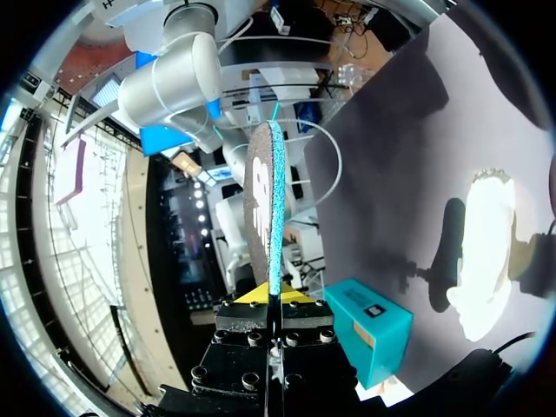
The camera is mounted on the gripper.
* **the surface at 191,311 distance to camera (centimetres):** 506.1
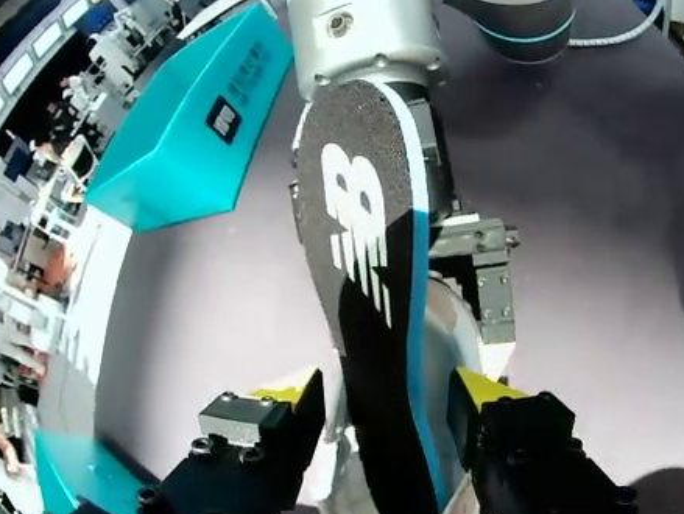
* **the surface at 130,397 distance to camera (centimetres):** 39.7
